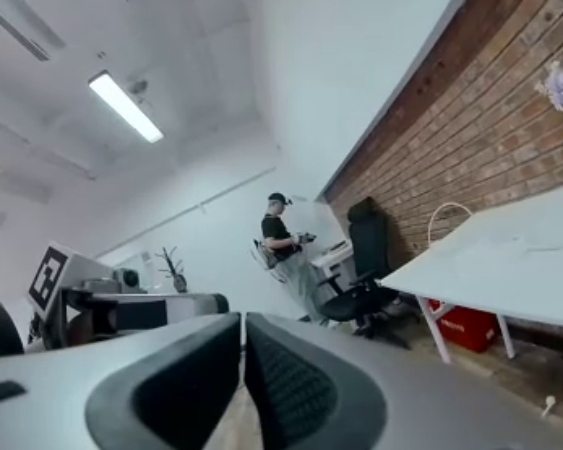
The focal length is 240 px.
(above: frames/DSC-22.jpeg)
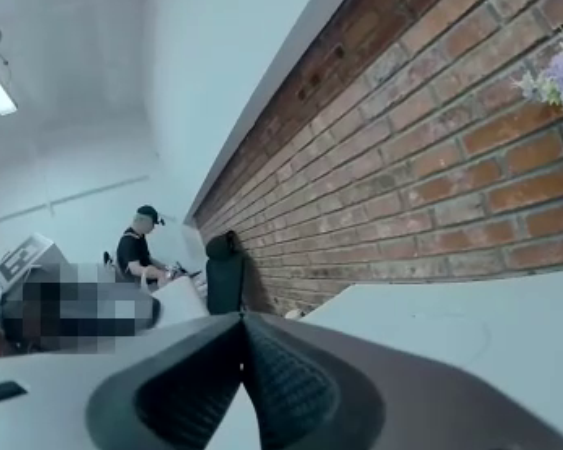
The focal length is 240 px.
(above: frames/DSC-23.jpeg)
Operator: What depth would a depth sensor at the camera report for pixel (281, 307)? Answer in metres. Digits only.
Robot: 1.43
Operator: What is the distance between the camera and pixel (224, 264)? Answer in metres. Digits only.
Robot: 1.64
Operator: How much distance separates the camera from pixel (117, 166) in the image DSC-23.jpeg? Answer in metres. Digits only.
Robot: 2.51
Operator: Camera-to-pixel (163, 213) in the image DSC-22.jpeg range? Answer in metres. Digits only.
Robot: 3.33
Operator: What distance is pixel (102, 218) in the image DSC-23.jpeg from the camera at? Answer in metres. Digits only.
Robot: 2.35
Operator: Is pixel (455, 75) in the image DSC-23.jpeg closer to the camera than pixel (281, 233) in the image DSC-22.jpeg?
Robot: yep
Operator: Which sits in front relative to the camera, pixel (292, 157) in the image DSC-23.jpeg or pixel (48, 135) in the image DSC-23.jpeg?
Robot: pixel (292, 157) in the image DSC-23.jpeg
